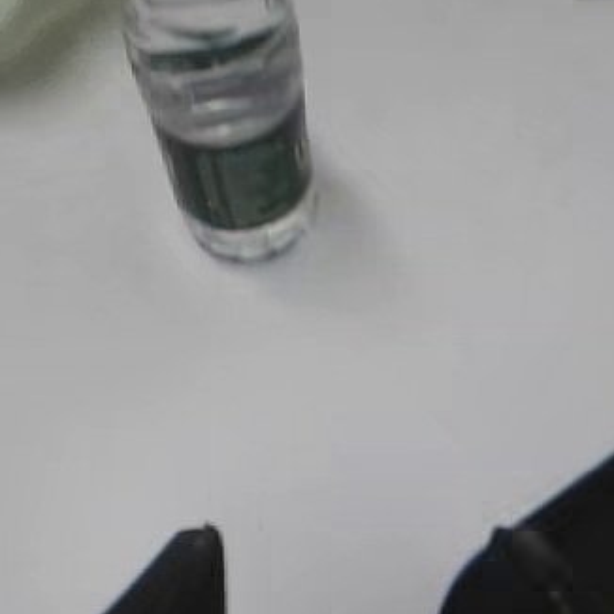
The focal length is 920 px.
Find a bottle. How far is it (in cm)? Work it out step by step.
Position in the image: (211, 27)
Endpoints: (146, 100), (301, 83)
Size in pixels = √((301 - 146)² + (100 - 83)²) = 156 px
Physical size ≈ 5.3 cm
Distance from the camera = focal length × physical size / size in pixels = 920 × 5.3 / 156 = 31.3 cm
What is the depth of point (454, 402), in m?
0.358
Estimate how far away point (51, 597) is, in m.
0.330
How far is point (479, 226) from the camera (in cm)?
39.3
